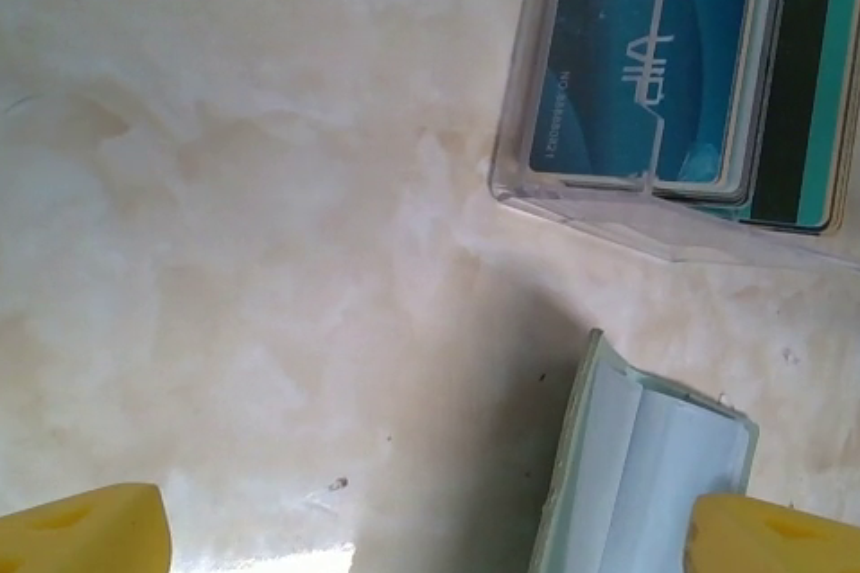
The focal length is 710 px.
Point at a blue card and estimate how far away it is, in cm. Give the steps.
Location: (591, 121)
Endpoints: (555, 14), (741, 46)
Size in the image = √((741 − 555)² + (46 − 14)²) = 189 px
Actual size ≈ 5.6 cm
Distance from the camera = focal length × actual size ÷ size in the image = 710 × 5.6 ÷ 189 = 21.0 cm
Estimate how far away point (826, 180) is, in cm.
20.3
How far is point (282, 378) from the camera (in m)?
0.18
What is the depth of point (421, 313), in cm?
20.6
